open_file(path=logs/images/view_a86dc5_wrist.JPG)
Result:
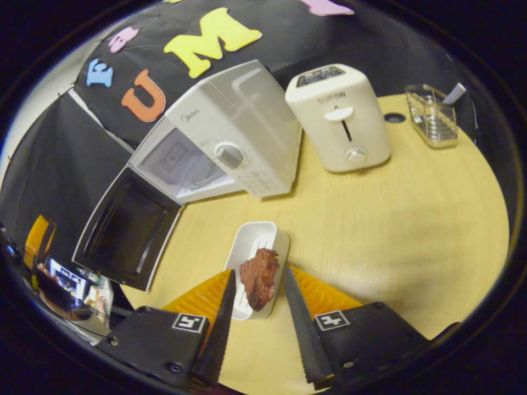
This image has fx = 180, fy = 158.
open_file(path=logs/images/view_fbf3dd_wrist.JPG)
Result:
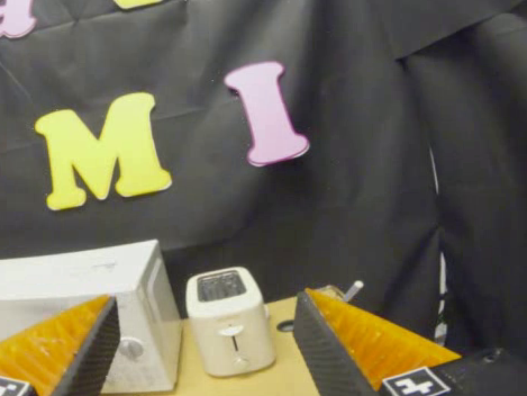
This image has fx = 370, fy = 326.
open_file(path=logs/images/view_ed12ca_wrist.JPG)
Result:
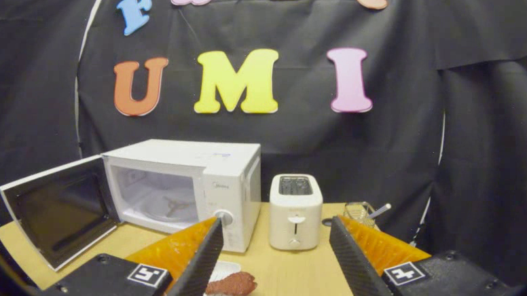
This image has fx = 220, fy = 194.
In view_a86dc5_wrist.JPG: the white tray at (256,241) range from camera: 28 cm
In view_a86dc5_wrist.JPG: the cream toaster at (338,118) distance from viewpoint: 19 cm
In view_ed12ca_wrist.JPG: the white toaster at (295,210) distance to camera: 49 cm
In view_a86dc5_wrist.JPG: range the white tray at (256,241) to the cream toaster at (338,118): 24 cm
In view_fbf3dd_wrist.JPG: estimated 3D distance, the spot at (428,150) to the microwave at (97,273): 101 cm
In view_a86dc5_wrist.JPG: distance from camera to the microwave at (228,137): 23 cm
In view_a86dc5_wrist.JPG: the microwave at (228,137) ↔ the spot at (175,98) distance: 65 cm
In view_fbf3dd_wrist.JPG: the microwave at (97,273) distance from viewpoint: 55 cm
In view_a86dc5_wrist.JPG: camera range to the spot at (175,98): 60 cm
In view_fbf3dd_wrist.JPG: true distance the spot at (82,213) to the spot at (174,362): 56 cm
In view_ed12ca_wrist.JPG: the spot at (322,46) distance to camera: 82 cm
